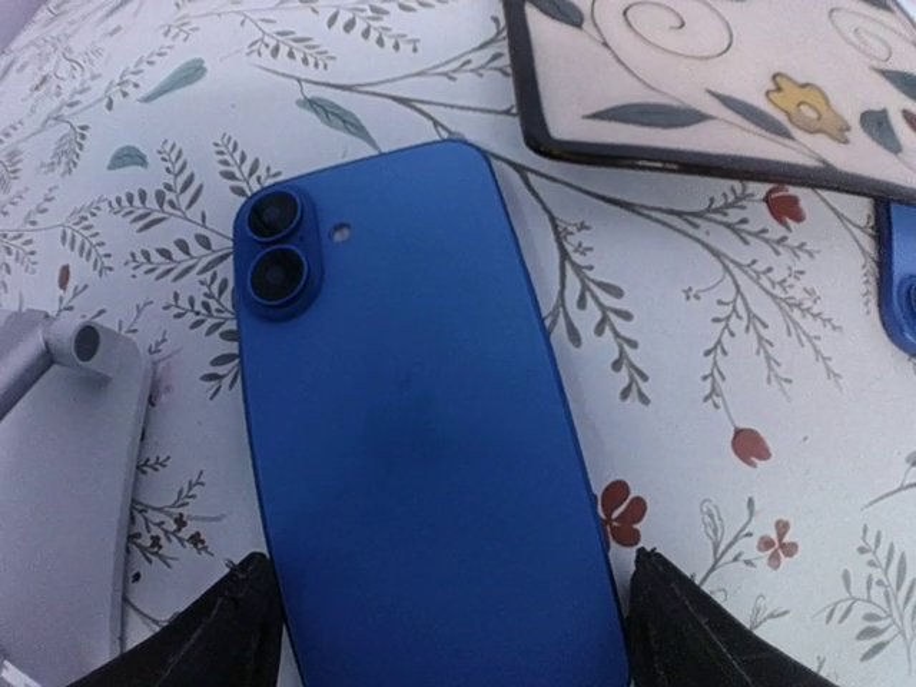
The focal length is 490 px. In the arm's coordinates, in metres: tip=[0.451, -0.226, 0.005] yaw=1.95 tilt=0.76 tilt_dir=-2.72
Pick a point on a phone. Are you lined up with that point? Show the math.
Phone: at (437, 543)
Spot straight below the gripper: (455, 583)
Error right in the image ≈ -0.004 m
Error up in the image ≈ 0.009 m
Image right, in the arm's axes = (cos(yaw), sin(yaw)) = (cos(1.95), sin(1.95)) = (-0.370, 0.929)
Image up, in the arm's axes = (-sin(yaw), cos(yaw)) = (-0.929, -0.370)
Move = error right × image right + error up × image up = -0.004 × (-0.370, 0.929) + 0.009 × (-0.929, -0.370) = (-0.007, -0.007) m
New position = tip + move = (0.451, -0.226) + (-0.007, -0.007) = (0.444, -0.233) m
Distance to move = √((-0.007)² + (-0.007)²) = 0.010 m
Lined up (within 0.02 m)? 0.010 < 0.02, so yes
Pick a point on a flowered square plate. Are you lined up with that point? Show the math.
Flowered square plate: at (793, 92)
Spot straight below the gripper: (455, 583)
Error right in the image ≈ 0.115 m
Error up in the image ≈ 0.138 m
Image right, in the arm's axes = (cos(yaw), sin(yaw)) = (cos(1.95), sin(1.95)) = (-0.370, 0.929)
Image up, in the arm's axes = (-sin(yaw), cos(yaw)) = (-0.929, -0.370)
Move = error right × image right + error up × image up = 0.115 × (-0.370, 0.929) + 0.138 × (-0.929, -0.370) = (-0.171, 0.056) m
New position = tip + move = (0.451, -0.226) + (-0.171, 0.056) = (0.280, -0.170) m
Distance to move = √((-0.171)² + 0.056²) = 0.180 m
Lined up (within 0.02 m)? 0.180 ≥ 0.02, so no
